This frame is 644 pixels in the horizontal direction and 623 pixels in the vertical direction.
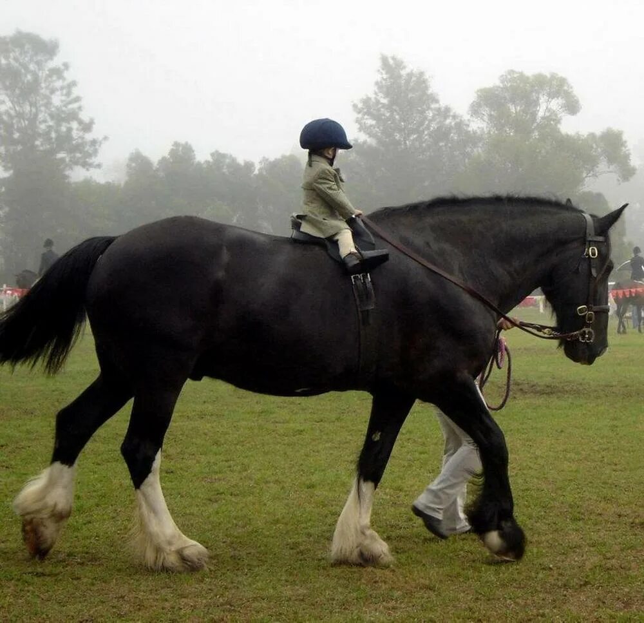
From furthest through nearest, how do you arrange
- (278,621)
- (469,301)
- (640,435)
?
1. (640,435)
2. (469,301)
3. (278,621)

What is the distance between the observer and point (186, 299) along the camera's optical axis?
539 centimetres

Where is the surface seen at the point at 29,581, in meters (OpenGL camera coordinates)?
(-1.73, -1.59, -5.05)

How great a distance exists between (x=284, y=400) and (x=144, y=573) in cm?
734

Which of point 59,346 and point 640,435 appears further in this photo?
point 640,435

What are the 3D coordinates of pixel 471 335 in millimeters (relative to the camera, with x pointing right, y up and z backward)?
(990, -158, -5668)

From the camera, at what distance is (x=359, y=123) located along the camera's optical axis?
64438 mm

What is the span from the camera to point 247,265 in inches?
218

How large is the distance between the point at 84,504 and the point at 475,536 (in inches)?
122

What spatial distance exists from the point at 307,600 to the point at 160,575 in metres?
1.03

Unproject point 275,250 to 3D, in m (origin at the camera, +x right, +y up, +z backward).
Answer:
(-0.31, 0.40, -5.64)

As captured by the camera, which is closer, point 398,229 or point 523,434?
point 398,229

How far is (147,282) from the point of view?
5.41m

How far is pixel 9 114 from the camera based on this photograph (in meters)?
57.2

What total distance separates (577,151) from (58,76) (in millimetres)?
35609

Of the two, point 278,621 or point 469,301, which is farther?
point 469,301

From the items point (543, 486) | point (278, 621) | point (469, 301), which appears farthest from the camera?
point (543, 486)

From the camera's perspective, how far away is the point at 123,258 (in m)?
5.48

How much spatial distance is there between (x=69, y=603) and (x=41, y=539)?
87 cm

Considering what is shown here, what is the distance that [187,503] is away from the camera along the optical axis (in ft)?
22.9

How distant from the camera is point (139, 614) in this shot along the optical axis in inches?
177

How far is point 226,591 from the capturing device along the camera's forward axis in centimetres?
493

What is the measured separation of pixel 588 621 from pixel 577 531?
1.83 metres
